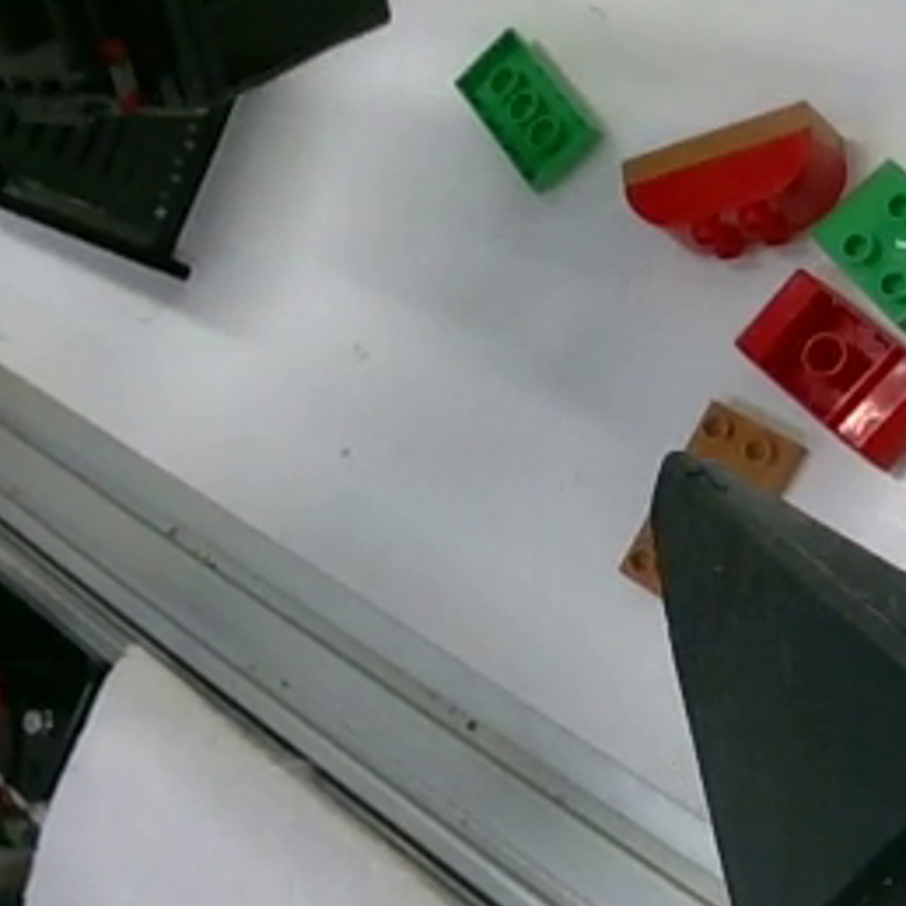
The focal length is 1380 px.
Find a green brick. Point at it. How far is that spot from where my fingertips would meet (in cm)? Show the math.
Where the fingertips would meet: at (256, 485), depth ~ 14.9 cm
Green brick: at (515, 92), depth ~ 51.7 cm
Ahead = object depth - fingertip depth = 51.7 - 14.9 = 36.8 cm
Right of the fingertips ~ 8.3 cm
Down from the fingertips ~ -10.0 cm
Total distance = sqrt(ahead**2 + right**2 + down**2) = sqrt(36.8**2 + 8.3**2 + (-10.0)**2) = 39.0 cm
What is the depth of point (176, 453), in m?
0.60
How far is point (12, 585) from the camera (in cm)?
63.9
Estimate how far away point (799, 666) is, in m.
0.10
